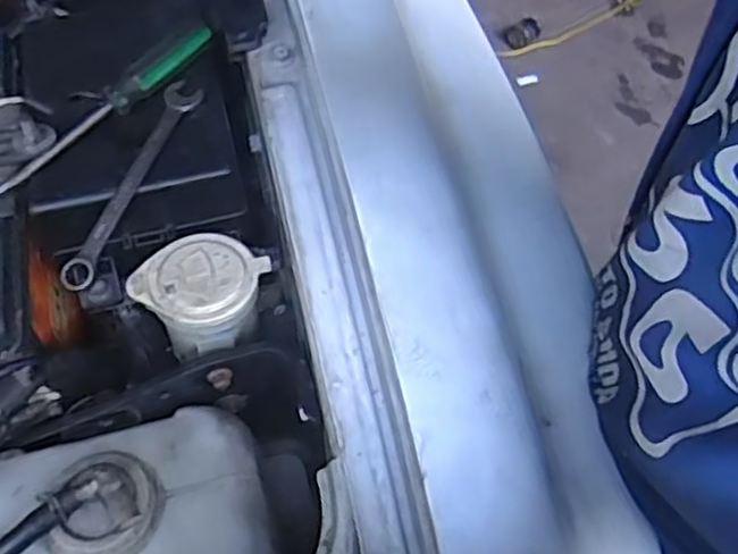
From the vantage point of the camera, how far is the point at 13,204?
17.78 inches

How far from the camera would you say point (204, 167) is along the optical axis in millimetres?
464

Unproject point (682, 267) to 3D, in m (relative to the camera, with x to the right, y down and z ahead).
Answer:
(0.135, -0.004, 0.337)

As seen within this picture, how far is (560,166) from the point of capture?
68.97 inches

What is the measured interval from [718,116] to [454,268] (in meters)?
0.148

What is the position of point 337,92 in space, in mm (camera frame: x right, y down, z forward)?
(-17, -102, 431)

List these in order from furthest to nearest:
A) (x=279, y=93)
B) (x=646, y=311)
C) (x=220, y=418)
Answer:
(x=279, y=93) > (x=220, y=418) > (x=646, y=311)

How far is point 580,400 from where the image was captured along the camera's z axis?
435mm

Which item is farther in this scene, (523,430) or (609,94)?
(609,94)

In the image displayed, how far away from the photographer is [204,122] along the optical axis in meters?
0.482

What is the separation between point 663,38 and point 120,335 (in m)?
1.917

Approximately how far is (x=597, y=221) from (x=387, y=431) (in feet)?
4.995

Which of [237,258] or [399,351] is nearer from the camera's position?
[399,351]

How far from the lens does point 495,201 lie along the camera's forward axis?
1.594 ft

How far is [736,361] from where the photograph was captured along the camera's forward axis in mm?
264

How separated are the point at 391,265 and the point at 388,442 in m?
0.087

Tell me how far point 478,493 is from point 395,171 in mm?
171

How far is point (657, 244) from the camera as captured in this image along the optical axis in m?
0.350

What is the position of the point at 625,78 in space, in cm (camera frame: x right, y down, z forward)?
(65.3, -50.5, 199.4)

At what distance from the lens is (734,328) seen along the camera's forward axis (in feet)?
0.934

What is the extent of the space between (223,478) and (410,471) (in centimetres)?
10.5

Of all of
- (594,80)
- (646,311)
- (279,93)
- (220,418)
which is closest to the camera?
(646,311)

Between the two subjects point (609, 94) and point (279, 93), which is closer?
point (279, 93)
